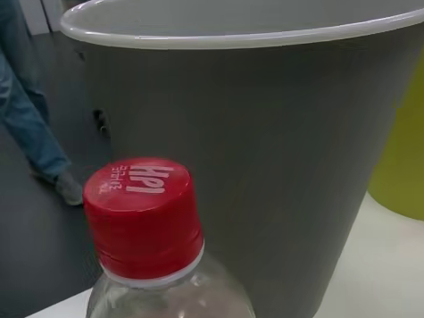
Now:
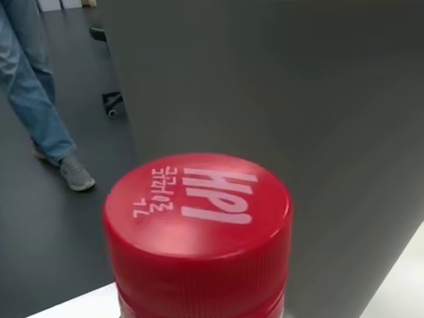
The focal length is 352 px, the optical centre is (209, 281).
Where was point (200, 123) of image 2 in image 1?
[160, 136]
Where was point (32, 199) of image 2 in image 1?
[30, 216]
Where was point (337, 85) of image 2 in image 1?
[254, 102]
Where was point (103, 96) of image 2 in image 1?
[95, 112]
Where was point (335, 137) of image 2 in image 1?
[261, 140]
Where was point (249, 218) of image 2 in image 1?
[163, 190]
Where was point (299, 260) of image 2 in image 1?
[255, 241]
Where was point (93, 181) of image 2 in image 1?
hidden
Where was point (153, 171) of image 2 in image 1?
[113, 168]
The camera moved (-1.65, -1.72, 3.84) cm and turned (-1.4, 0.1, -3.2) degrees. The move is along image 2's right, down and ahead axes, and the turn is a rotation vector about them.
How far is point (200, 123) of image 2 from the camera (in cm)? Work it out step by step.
In image 1: (160, 136)
Lens distortion: small
With the camera's turn undone = (160, 136) rotated by (1.4, -0.1, 3.2) degrees = (167, 123)
Shift in x = 167 - 200 = -33 px
Pixels from centre = 167 - 209 = -42 px
Depth = (focal length * move right - pixels from centre * move ahead) / shift = (352 * (-1.65) - (-42) * 3.84) / (-33) = (-580.8 - (-161.28)) / (-33) = -419.52 / (-33) = 12.7 cm
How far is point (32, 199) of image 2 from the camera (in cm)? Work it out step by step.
In image 1: (30, 216)
Lens distortion: small
With the camera's turn undone = (30, 216) rotated by (1.4, -0.1, 3.2) degrees = (32, 197)
Shift in y = 197 - 199 = -2 px, too small to triangulate
Depth: about 174.5 cm
